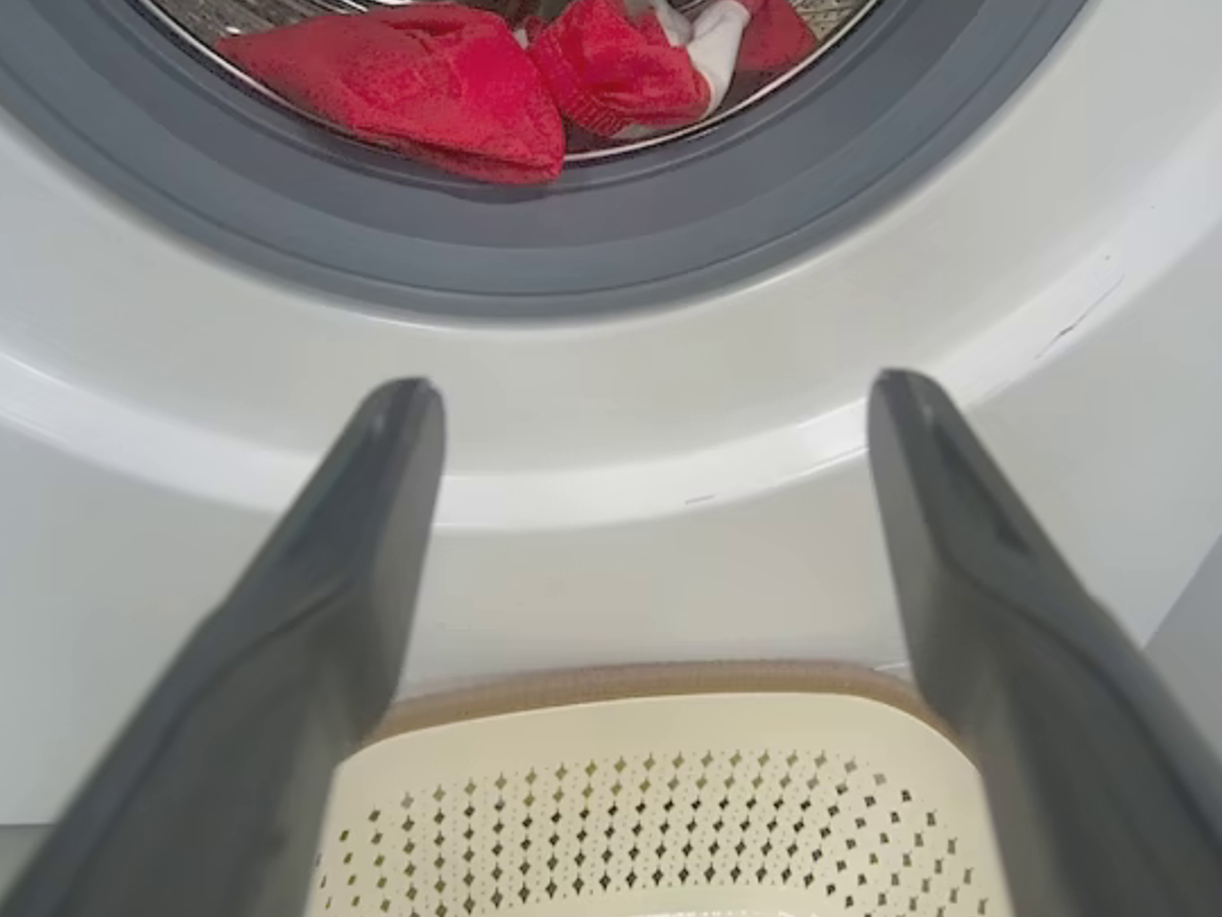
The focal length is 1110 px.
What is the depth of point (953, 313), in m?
0.360
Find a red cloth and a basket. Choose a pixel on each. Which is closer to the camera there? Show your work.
Red cloth: at (616, 73), depth ≈ 37.0 cm
Basket: at (637, 881), depth ≈ 49.5 cm
Comparison: 37.0 < 49.5
Closer: red cloth
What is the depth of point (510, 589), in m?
0.419
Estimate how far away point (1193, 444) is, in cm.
37.3
